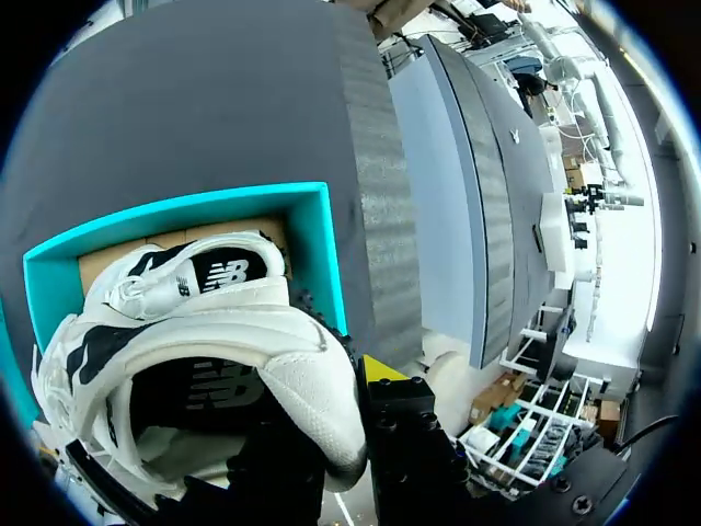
[INFO] extra camera distance the surface at (438, 346) compared to the surface at (338, 229) (cm): 122
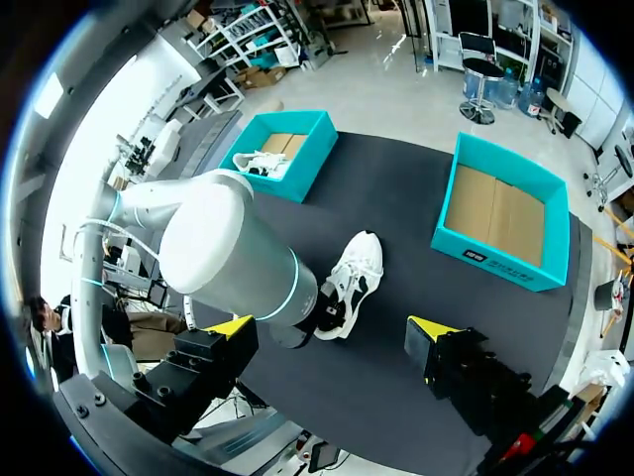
[INFO] extra camera distance the surface at (325, 88) compared to the surface at (390, 129) (cm): 49
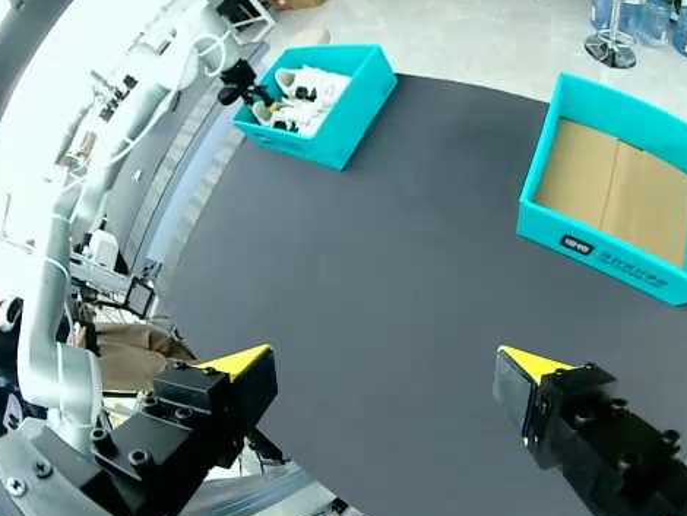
[INFO] extra camera distance the surface at (345, 27) compared to the surface at (513, 190) (cm): 170
